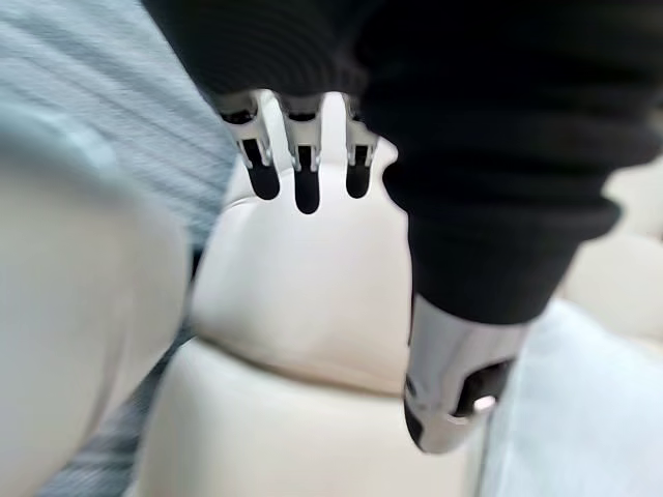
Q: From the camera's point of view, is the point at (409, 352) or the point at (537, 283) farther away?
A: point at (409, 352)
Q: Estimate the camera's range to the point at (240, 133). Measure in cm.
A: 12.6
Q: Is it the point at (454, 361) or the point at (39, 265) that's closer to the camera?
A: point at (454, 361)
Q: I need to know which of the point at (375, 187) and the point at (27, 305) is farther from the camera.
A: point at (375, 187)
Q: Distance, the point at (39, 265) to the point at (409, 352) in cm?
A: 26.6
